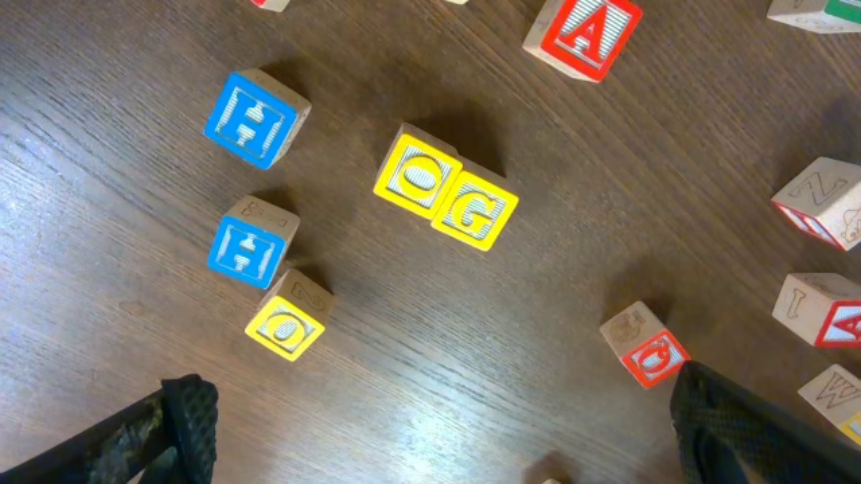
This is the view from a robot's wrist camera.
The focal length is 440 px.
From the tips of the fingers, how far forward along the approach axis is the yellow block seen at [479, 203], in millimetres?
~116 mm.
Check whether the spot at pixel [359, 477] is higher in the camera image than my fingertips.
No.
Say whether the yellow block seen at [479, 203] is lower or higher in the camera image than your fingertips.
Higher.
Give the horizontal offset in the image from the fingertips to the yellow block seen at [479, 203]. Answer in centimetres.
Right by 2.3 cm.
